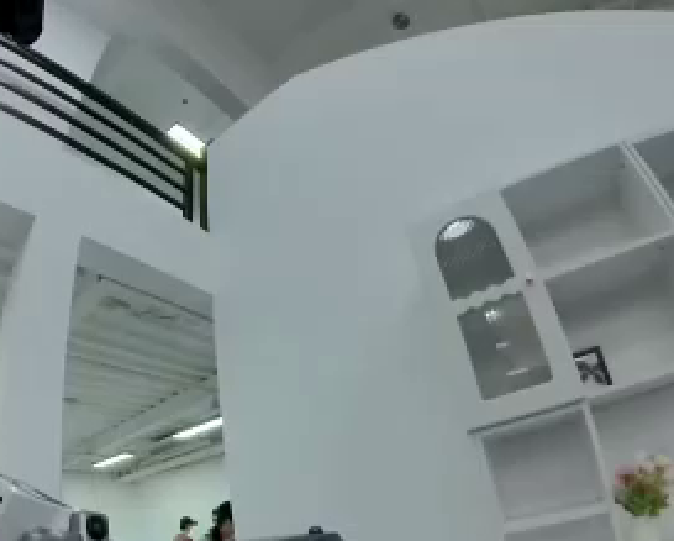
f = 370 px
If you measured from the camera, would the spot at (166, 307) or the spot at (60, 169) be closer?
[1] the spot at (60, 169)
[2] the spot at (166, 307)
1
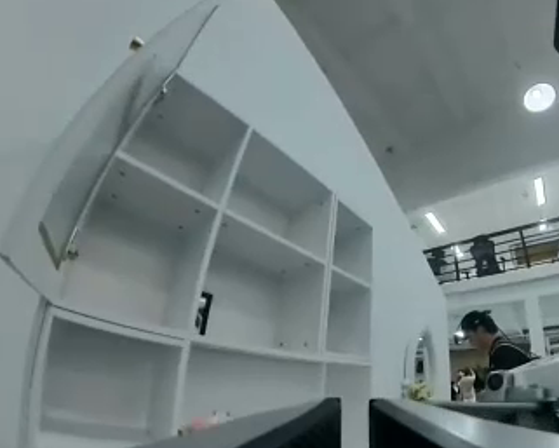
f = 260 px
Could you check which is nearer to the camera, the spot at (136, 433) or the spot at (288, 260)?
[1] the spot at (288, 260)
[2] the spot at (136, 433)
2
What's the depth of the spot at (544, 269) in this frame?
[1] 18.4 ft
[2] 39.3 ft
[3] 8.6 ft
3
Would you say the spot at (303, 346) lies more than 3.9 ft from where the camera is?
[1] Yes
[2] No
2
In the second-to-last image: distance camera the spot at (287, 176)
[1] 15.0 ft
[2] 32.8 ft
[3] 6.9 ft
3
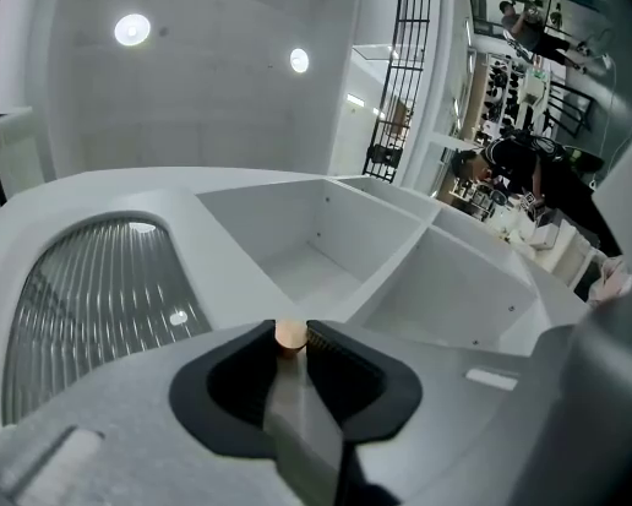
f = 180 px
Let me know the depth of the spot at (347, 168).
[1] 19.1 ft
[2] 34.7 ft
1
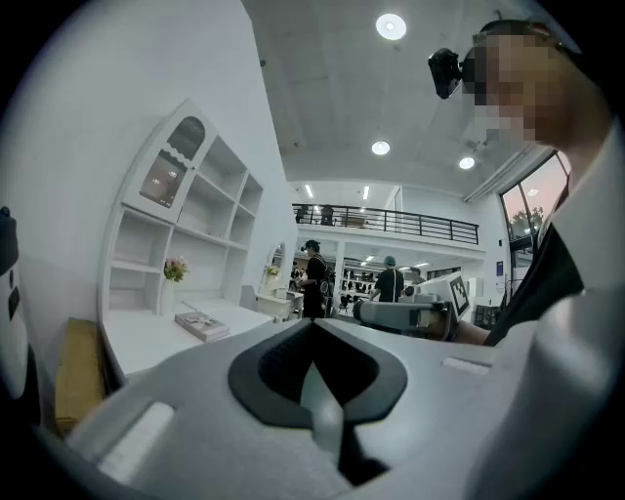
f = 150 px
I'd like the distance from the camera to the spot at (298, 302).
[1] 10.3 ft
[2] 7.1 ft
2
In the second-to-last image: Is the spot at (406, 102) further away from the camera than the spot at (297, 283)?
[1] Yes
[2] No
1
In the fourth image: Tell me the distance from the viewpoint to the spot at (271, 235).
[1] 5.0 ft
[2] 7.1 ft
2
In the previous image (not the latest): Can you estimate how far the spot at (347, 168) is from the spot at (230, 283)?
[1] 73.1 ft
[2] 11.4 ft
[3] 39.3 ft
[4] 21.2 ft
4
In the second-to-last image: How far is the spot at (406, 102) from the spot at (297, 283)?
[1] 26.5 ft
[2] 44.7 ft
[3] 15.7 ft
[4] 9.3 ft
3
